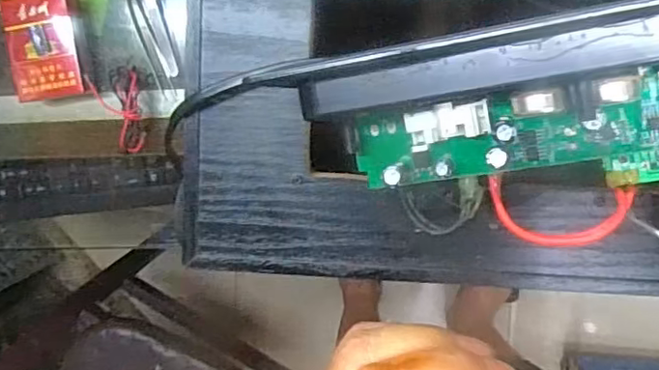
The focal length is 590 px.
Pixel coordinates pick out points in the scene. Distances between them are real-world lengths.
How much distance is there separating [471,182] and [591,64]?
7.3 cm

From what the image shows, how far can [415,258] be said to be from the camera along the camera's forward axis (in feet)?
0.790

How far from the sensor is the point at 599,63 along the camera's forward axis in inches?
6.06

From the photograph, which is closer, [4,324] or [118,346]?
[118,346]

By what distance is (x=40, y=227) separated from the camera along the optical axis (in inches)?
53.61

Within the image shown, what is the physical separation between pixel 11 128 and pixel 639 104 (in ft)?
1.808

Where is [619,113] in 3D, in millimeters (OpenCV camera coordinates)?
(93, -23, 184)

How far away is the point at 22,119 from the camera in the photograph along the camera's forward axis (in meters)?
0.536

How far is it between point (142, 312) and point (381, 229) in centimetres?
91.0

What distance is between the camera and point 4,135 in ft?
1.873

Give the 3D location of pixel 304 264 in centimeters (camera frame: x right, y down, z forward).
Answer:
(-0.9, 3.2, 24.6)

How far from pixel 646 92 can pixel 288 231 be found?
0.464 feet

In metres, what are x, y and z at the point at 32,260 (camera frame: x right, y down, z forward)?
(-0.640, 0.159, 1.341)

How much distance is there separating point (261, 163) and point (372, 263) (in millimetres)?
60

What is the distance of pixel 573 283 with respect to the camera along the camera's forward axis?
0.766ft

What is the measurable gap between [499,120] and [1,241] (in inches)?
50.26

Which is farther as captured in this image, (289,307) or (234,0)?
(289,307)

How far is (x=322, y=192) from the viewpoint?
9.44 inches

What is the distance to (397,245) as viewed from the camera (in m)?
0.240

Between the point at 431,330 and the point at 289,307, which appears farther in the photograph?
the point at 289,307

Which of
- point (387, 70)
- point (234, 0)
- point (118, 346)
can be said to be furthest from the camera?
point (118, 346)

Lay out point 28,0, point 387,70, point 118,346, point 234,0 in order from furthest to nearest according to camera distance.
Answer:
point 118,346 → point 28,0 → point 234,0 → point 387,70

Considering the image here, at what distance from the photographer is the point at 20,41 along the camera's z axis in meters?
0.479
